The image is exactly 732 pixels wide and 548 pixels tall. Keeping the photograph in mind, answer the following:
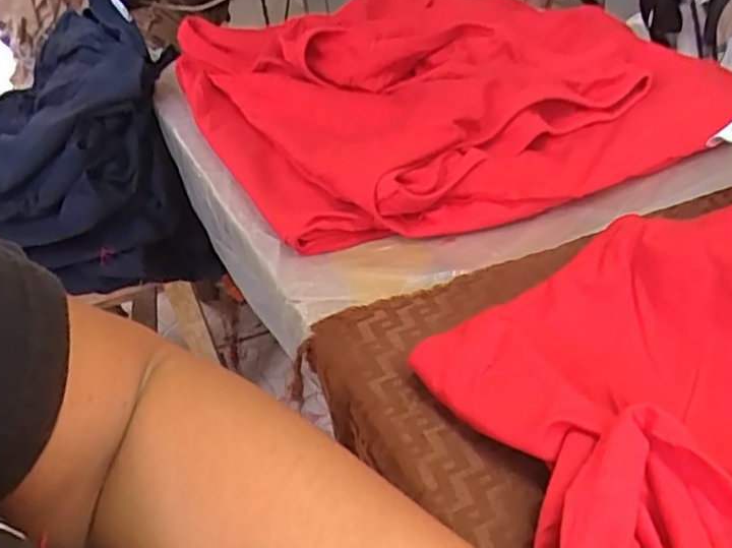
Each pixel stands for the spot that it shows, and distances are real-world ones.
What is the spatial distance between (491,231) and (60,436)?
32.9cm

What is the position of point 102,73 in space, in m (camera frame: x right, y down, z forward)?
(-0.303, -0.229, 0.768)

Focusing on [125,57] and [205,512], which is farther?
[125,57]

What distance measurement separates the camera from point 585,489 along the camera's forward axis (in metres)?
0.248

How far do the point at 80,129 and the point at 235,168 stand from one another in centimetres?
26.1

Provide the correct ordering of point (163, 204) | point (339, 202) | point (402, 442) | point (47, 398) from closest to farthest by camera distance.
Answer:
1. point (47, 398)
2. point (402, 442)
3. point (339, 202)
4. point (163, 204)

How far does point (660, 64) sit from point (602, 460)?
0.431m

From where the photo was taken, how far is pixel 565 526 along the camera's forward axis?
0.238 m

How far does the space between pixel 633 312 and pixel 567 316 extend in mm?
38

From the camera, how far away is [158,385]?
0.781ft

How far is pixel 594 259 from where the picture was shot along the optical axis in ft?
1.286

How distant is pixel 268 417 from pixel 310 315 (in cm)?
17.4

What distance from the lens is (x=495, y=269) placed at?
420mm

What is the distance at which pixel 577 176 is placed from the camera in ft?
1.561

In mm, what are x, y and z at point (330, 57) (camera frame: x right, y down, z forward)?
(-33, -205, 624)

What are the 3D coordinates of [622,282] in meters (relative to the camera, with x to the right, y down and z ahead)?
(0.153, 0.005, 0.374)

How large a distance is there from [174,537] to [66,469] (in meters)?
0.042

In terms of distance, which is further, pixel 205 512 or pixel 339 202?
pixel 339 202

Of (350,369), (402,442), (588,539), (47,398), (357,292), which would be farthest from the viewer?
(357,292)

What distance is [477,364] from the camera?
327 mm

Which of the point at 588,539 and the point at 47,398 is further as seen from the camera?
the point at 588,539

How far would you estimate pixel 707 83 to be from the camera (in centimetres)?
54.3

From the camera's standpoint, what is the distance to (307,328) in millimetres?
399
